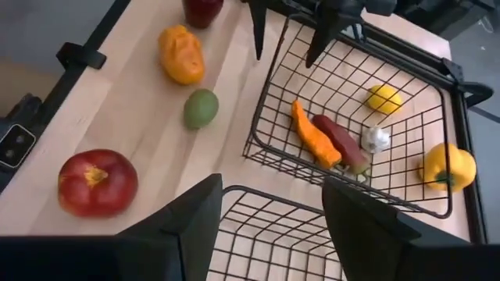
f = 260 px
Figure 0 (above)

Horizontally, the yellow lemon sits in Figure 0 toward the right.
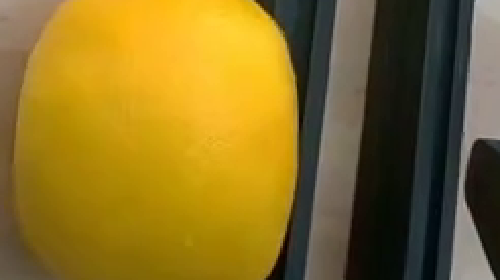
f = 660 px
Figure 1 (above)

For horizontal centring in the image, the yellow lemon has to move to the right.
